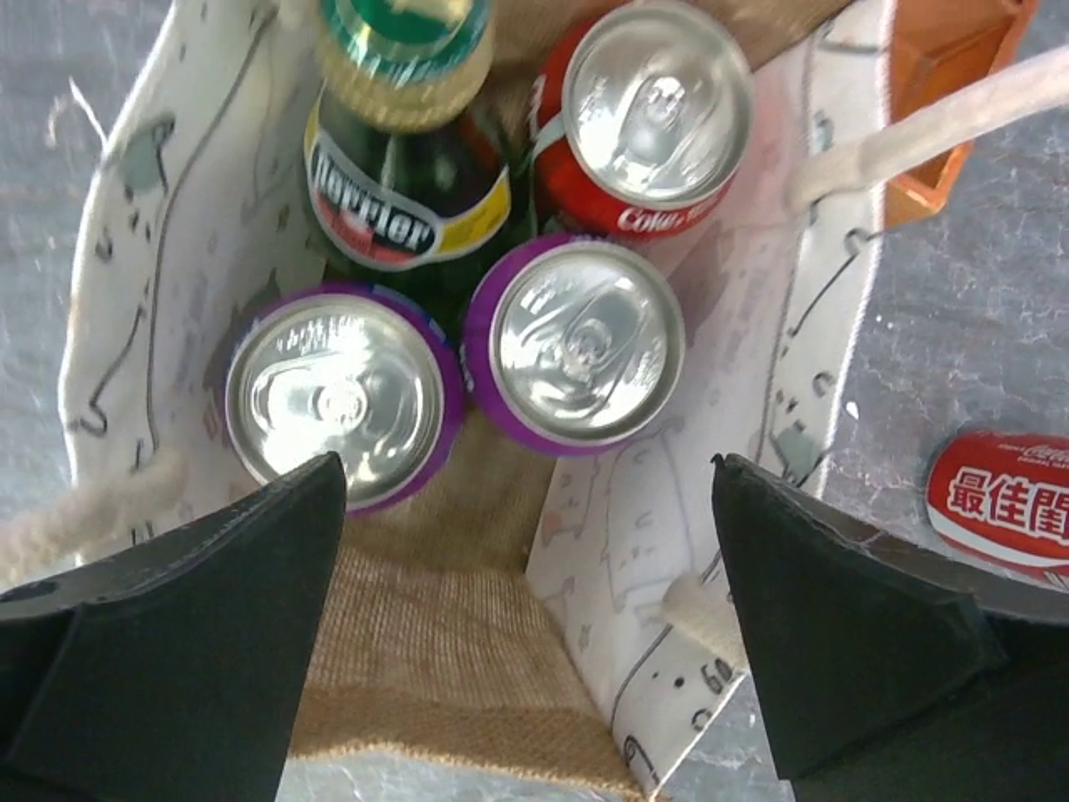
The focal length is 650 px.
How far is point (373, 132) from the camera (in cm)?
12.9
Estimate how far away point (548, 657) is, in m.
0.204
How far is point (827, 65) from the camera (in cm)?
15.6
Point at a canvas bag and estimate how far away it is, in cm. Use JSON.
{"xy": [443, 660], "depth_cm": 17.9}
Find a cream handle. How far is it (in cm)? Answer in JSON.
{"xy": [1029, 87], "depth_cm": 11.1}
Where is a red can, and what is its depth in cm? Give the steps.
Location: (640, 121)
Opposite edges: (530, 120), (752, 120)
Size in the image = 752 - 530 = 222 px
True size: about 6.0 cm
Depth = focal length * true size / size in the image = 650 * 6.0 / 222 = 17.6 cm
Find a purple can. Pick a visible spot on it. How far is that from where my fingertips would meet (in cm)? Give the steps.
Where the fingertips would meet: pixel (526, 477), depth: about 14.9 cm
Purple can: pixel (573, 346), depth: about 17.5 cm
Ahead = object depth - fingertip depth = 17.5 - 14.9 = 2.6 cm
Right of the fingertips: about 1.2 cm
Down from the fingertips: about -3.2 cm
Distance = sqrt(ahead^2 + right^2 + down^2) = sqrt(2.6^2 + 1.2^2 + (-3.2)^2) = 4.3 cm
